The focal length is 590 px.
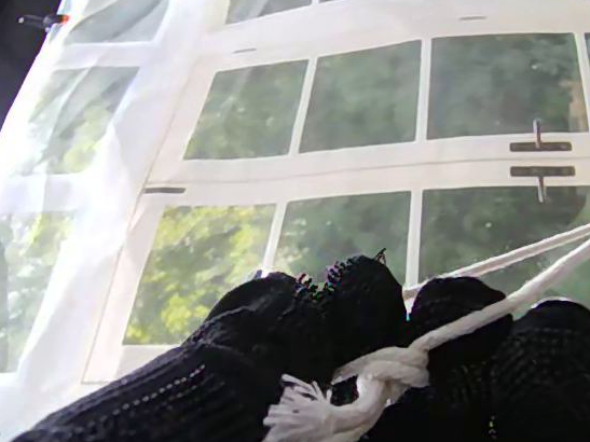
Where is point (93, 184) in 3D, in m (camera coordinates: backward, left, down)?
(-0.806, 0.260, -0.043)

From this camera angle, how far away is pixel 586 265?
570mm

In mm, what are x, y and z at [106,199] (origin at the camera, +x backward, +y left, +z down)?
(-782, 237, -23)

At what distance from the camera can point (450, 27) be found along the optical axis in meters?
0.810

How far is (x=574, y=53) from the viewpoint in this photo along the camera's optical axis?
73.2cm

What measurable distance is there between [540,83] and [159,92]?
51.5cm

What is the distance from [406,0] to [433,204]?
14.40 inches

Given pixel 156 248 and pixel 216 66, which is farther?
pixel 216 66

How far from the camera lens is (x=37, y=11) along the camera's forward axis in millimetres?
2289

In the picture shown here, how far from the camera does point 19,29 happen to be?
219.5 cm

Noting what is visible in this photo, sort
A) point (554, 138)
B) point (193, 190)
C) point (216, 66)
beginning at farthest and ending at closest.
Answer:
point (216, 66), point (193, 190), point (554, 138)

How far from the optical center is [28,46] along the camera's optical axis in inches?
86.57

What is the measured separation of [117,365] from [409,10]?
0.608 meters

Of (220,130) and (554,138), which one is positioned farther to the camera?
(220,130)

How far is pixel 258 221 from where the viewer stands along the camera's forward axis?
695 mm

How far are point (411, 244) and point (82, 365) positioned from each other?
381mm

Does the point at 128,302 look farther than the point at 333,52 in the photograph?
No

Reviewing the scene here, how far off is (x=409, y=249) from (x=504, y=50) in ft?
1.048

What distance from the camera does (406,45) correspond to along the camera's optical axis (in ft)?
2.659

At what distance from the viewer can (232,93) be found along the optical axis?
0.840 m

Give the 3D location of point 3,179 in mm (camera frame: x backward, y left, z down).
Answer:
(-860, 397, -53)

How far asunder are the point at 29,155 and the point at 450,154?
578 millimetres

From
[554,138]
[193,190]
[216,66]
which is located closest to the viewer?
[554,138]
